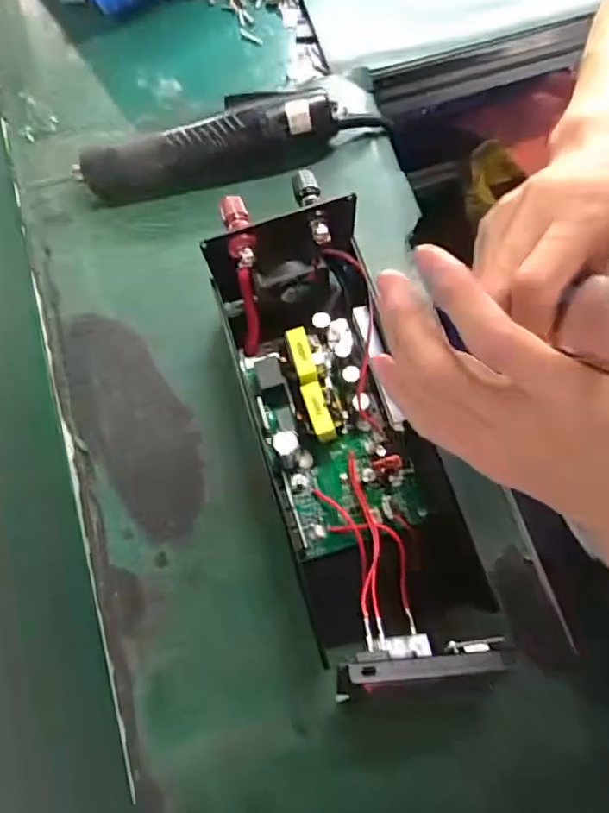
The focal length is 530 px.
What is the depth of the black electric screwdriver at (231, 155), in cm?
42.2
